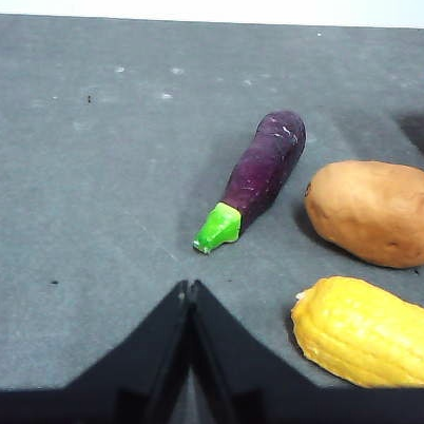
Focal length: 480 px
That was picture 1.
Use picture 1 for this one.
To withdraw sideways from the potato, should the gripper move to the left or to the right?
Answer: Left
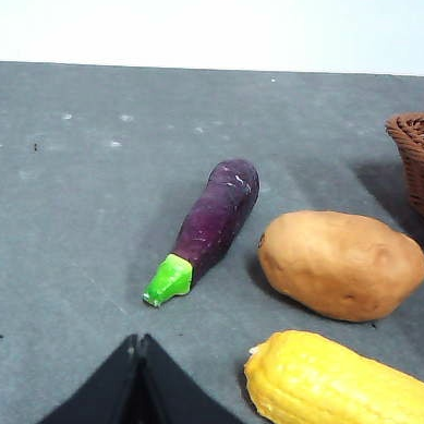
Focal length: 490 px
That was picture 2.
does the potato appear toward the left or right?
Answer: Right
